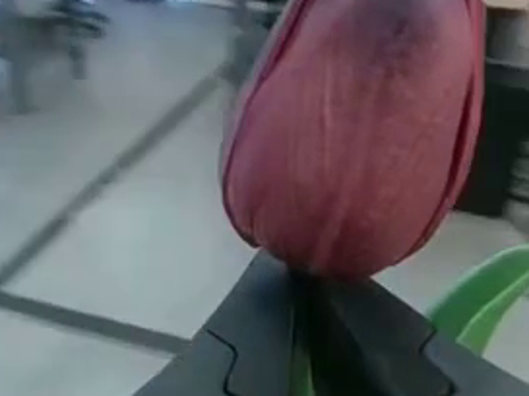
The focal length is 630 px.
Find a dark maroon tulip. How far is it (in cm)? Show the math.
Position in the image: (351, 140)
Edges: (269, 44), (472, 148)
Size in the image = √((472 − 269)² + (148 − 44)²) = 228 px
True size ≈ 3.4 cm
Depth = focal length × true size ÷ size in the image = 630 × 3.4 ÷ 228 = 9.4 cm
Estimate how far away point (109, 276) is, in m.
2.208
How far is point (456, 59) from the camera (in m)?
0.086
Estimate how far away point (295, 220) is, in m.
0.091
